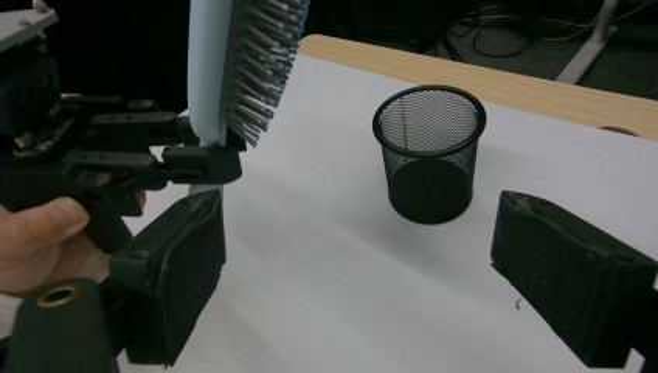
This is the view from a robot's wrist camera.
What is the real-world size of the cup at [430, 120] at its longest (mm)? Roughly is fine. 127 millimetres.
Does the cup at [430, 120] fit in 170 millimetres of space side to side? Yep.
